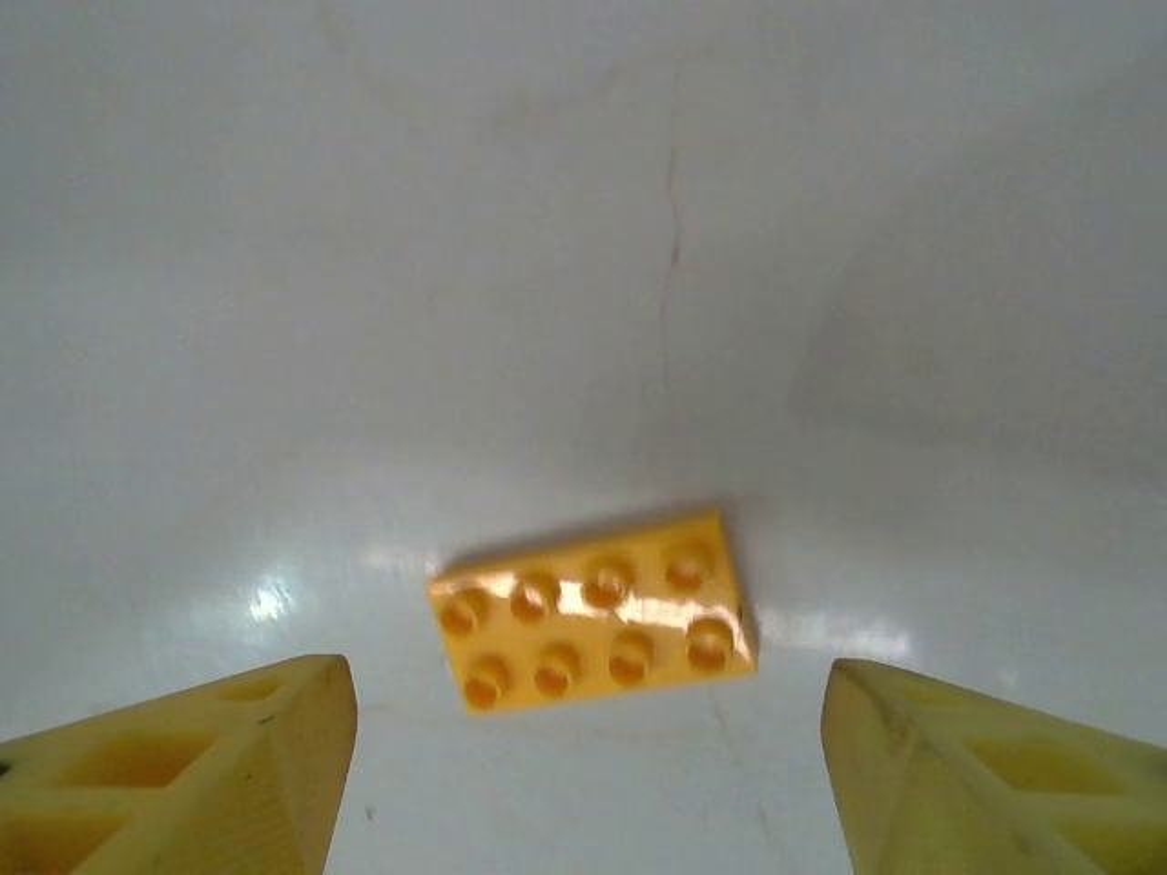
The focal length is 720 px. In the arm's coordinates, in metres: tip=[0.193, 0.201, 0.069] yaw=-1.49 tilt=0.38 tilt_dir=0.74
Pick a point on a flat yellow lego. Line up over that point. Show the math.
Flat yellow lego: at (593, 611)
Going straight down, the gripper lands at: (646, 574)
Offset right in the picture ≈ -0.010 m
Offset up in the picture ≈ -0.008 m
Picture right, in the arm's axes = (cos(yaw), sin(yaw)) = (cos(-1.49), sin(-1.49)) = (0.081, -0.997)
Picture up, in the arm's axes = (-sin(yaw), cos(yaw)) = (0.997, 0.081)
Move = offset right × picture right + offset up × picture up = -0.010 × (0.081, -0.997) + (-0.008) × (0.997, 0.081) = (-0.009, 0.009) m
Goal = tip + move = (0.193, 0.201) + (-0.009, 0.009) = (0.184, 0.210) m
Length of the move = √((-0.009)² + 0.009²) = 0.013 m
Already lined up (within 0.02 m)? 0.013 < 0.02, so yes
